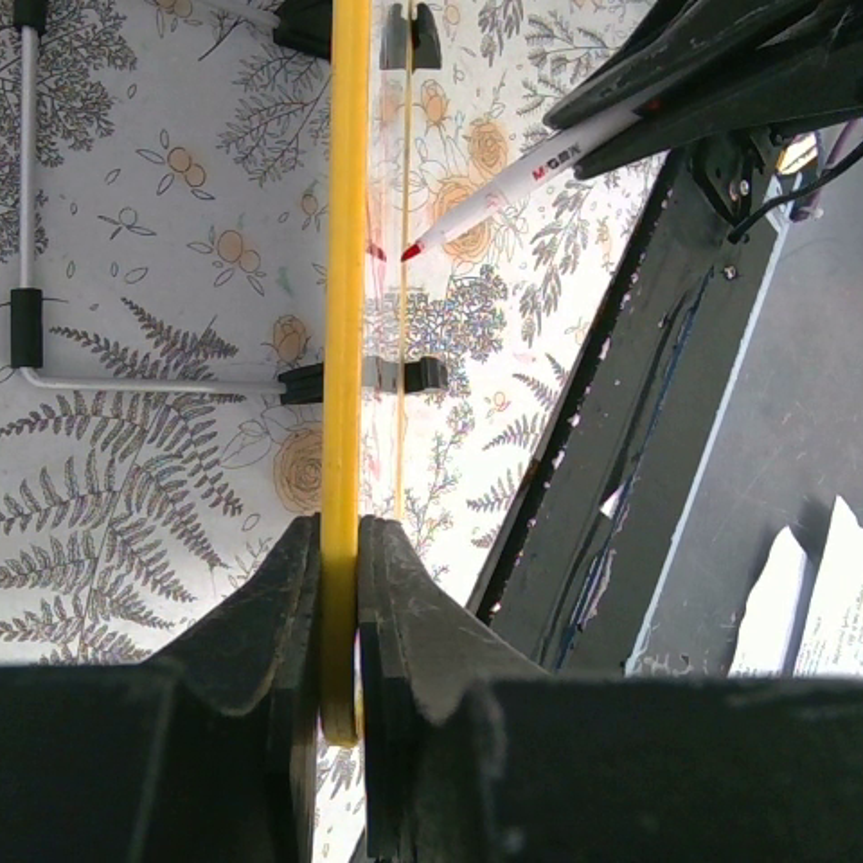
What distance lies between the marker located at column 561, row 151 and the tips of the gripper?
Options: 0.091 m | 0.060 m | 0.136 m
0.136 m
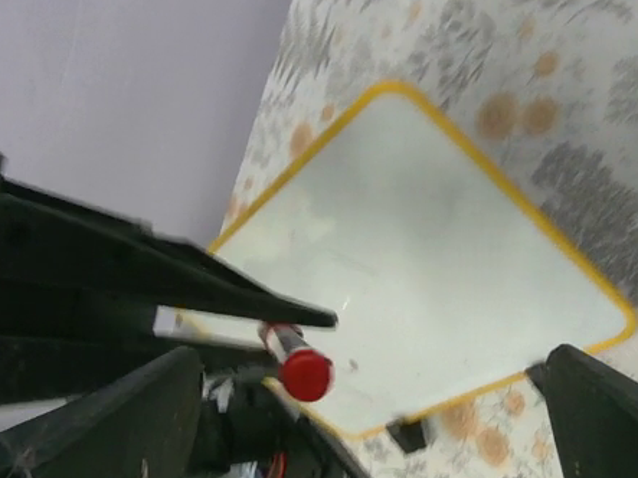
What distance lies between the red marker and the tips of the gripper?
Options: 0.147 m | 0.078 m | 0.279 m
0.078 m
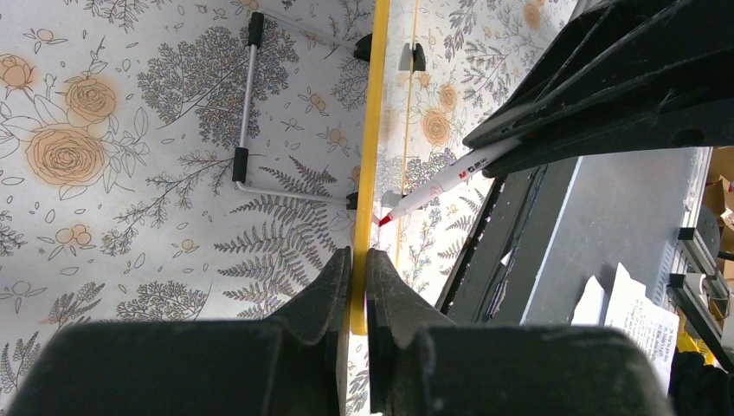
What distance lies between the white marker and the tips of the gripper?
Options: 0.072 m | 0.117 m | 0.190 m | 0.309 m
0.072 m
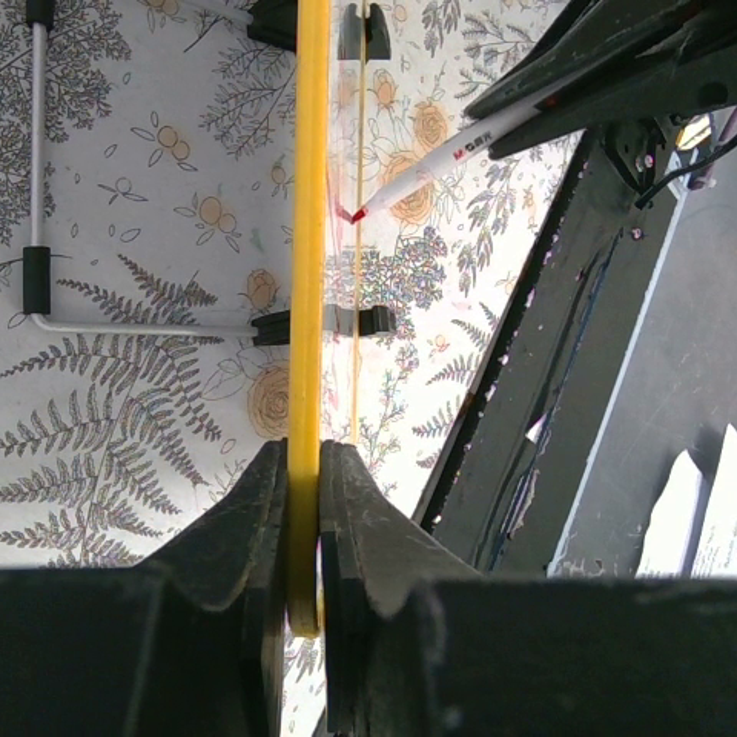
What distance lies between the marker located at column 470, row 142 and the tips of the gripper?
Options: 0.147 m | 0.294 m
0.147 m
